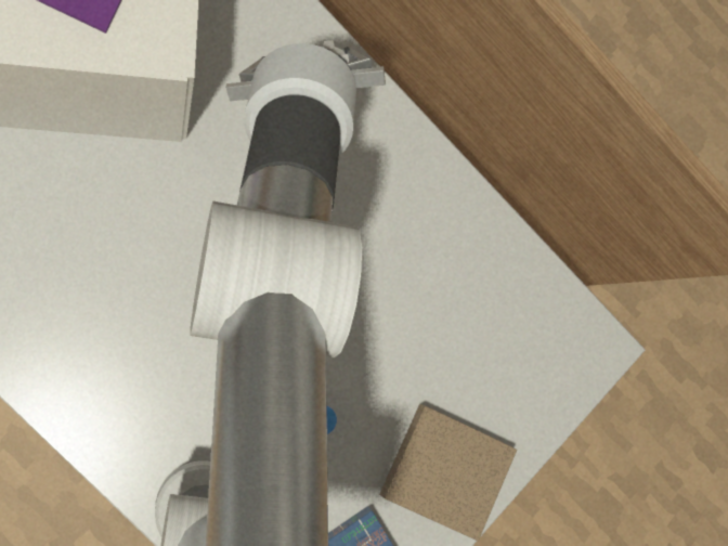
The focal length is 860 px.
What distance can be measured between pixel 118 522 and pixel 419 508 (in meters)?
0.80

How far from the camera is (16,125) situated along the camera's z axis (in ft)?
3.10

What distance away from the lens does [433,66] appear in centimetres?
130.8

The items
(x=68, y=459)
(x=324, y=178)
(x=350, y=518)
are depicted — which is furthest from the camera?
(x=350, y=518)

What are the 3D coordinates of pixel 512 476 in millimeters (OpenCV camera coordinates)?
(185, 253, 1076)

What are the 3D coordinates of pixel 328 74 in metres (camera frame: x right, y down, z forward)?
(-0.025, -0.139, 0.597)

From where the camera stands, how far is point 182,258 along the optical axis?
1.00 meters

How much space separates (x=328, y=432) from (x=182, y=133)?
385mm

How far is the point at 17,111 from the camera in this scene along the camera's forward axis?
878 mm

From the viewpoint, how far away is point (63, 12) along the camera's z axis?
0.72m

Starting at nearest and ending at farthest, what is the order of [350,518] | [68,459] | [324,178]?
[324,178], [68,459], [350,518]

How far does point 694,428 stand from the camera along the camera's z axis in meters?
1.87

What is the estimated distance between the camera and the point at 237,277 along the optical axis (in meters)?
0.46

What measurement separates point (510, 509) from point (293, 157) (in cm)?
139.2

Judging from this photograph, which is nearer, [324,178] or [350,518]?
[324,178]

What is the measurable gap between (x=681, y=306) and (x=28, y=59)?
1.53 meters

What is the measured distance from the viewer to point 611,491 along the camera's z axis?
181.8 centimetres

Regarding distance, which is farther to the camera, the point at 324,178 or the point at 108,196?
the point at 108,196

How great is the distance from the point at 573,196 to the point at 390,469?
51.9cm

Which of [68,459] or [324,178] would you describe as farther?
[68,459]

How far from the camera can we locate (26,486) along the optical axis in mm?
1552

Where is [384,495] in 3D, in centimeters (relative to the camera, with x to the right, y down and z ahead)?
(2.4, 26.3, 101.7)

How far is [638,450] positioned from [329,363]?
41.41 inches
